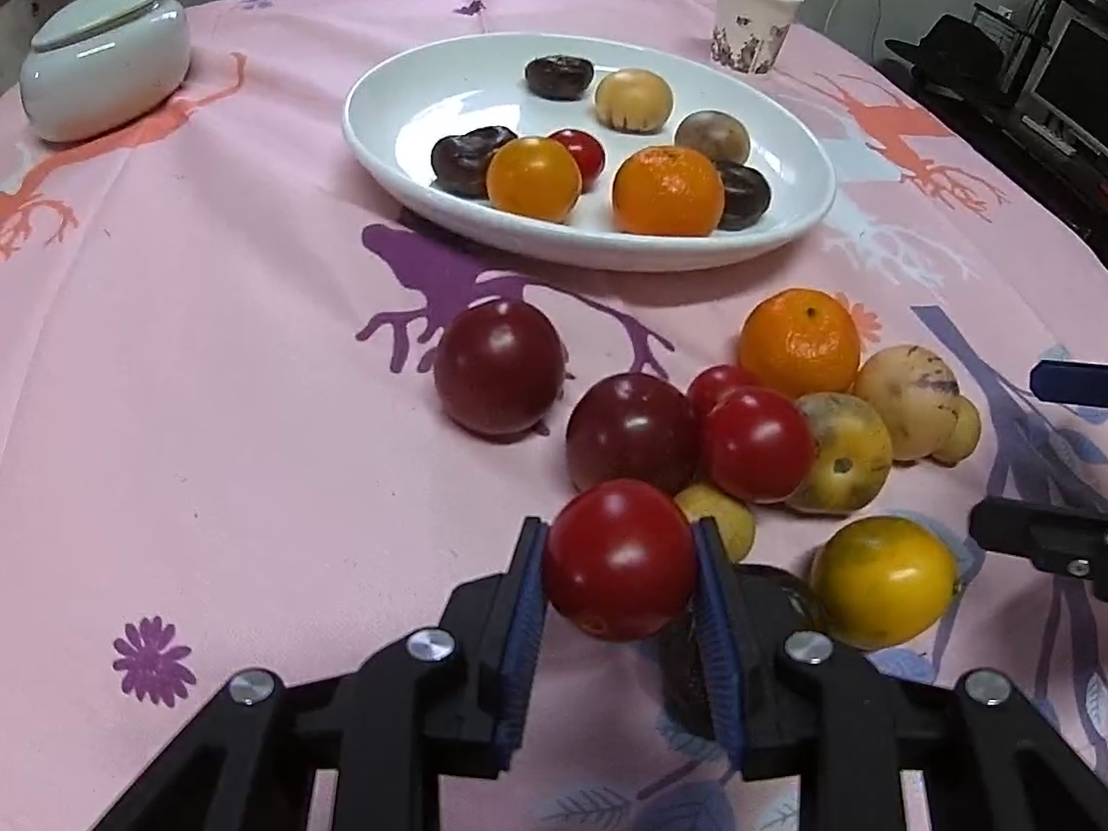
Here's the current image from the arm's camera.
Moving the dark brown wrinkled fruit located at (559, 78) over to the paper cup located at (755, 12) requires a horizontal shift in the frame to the right.
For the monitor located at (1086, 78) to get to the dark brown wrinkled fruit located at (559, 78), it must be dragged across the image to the left.
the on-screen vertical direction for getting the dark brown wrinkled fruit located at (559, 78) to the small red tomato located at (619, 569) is down
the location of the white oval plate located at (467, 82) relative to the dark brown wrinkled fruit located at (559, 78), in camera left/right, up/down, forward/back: 6 centimetres left, 0 centimetres down and 1 centimetre back
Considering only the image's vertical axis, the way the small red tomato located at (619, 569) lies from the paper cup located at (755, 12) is down.
